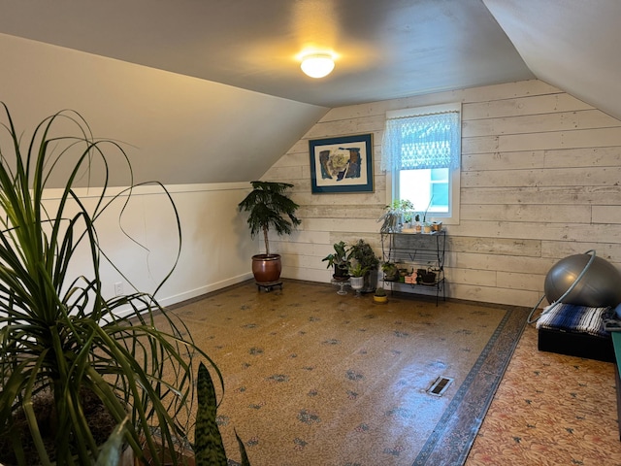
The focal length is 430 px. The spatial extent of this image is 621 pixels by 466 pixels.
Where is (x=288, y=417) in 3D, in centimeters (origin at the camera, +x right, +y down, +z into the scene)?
(-13, 108, 249)

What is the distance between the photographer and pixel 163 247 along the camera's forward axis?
184 inches

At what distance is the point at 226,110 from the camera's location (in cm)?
399

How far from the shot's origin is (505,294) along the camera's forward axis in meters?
4.30

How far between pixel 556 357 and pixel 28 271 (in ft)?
11.1

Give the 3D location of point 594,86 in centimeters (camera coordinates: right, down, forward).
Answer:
(181, -93, 272)

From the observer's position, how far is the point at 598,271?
134 inches

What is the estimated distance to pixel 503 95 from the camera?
13.3ft

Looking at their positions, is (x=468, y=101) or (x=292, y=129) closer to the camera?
(x=468, y=101)

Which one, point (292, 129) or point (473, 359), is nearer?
point (473, 359)

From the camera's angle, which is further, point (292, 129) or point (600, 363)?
point (292, 129)

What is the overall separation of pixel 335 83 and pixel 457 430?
9.26 feet

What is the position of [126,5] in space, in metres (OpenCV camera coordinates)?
(-0.83, -1.02, 1.91)

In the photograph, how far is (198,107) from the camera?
371cm

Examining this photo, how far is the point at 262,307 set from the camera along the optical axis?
4574 millimetres

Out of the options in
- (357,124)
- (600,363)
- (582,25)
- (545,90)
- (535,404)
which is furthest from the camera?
(357,124)

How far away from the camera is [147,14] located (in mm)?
2020

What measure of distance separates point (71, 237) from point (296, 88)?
342 cm

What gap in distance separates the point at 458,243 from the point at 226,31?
3.19 m

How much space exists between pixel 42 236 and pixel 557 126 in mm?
4220

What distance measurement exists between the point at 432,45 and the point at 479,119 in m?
1.75

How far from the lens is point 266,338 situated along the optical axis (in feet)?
12.1

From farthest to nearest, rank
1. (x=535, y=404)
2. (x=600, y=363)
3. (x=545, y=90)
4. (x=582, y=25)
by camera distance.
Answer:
(x=545, y=90), (x=600, y=363), (x=535, y=404), (x=582, y=25)
